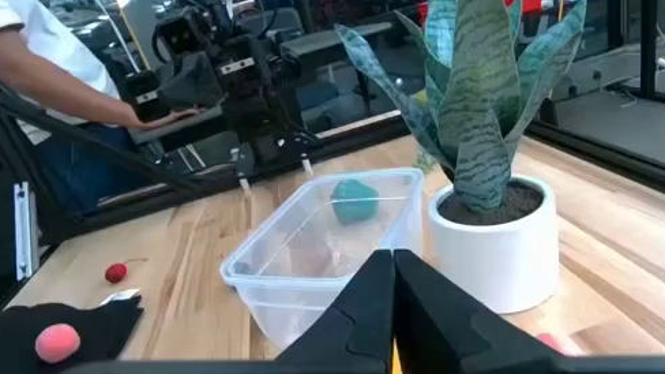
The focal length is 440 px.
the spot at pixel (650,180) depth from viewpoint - 0.421 m.
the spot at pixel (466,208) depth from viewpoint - 0.343 m.
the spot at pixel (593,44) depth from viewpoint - 4.027 m.
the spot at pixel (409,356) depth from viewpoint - 0.084 m.
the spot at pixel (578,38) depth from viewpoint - 0.288 m.
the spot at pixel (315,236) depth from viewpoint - 0.422 m.
